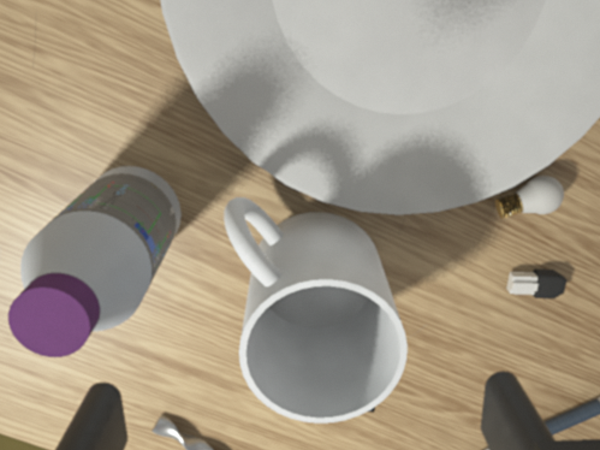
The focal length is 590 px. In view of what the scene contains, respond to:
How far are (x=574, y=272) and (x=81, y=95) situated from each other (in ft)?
0.99

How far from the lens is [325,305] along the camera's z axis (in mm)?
357

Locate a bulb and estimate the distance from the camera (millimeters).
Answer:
(533, 197), 320 millimeters

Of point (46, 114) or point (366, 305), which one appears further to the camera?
point (366, 305)

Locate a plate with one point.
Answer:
[408,65]

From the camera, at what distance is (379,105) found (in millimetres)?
315

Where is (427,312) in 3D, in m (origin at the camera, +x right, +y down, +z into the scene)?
(0.080, 0.055, 0.364)

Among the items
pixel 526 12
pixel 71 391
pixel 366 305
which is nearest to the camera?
pixel 526 12

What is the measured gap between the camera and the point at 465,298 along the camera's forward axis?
0.36m

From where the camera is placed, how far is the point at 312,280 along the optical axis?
0.841 ft

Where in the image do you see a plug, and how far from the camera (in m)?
(538, 283), 0.346 m

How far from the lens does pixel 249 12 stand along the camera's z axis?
0.967 ft

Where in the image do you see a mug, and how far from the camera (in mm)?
(315, 327), 363 mm

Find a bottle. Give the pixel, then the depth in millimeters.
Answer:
(94, 261), 237 millimeters

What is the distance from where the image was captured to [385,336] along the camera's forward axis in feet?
1.00

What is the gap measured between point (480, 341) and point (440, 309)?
36mm

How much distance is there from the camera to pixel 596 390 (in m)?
0.39

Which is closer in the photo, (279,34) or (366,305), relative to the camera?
(279,34)

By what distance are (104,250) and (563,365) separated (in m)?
0.30

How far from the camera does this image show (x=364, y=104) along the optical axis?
31.5cm

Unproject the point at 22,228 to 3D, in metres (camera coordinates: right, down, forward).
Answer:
(-0.160, 0.002, 0.342)

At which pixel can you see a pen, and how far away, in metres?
(569, 419), 0.384 metres

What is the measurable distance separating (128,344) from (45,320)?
6.15 inches
